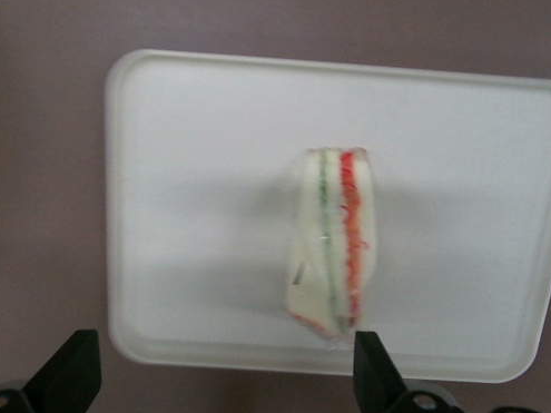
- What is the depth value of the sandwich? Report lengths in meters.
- 0.327 m.
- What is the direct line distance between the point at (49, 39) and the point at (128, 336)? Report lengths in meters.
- 0.256 m.
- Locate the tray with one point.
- (193, 204)
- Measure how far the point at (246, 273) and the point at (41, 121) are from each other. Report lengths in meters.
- 0.208 m.
